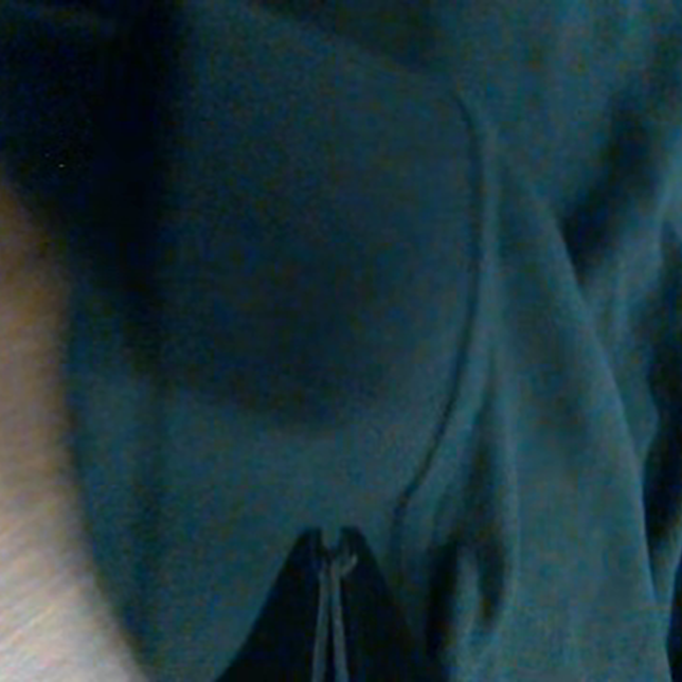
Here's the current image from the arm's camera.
The sideways and vertical offset from the gripper's axis to the black fabric seen at 501,245 is four centimetres to the right and three centimetres up.
Seen from the camera, the black fabric seen at 501,245 lies at a depth of fifteen centimetres.
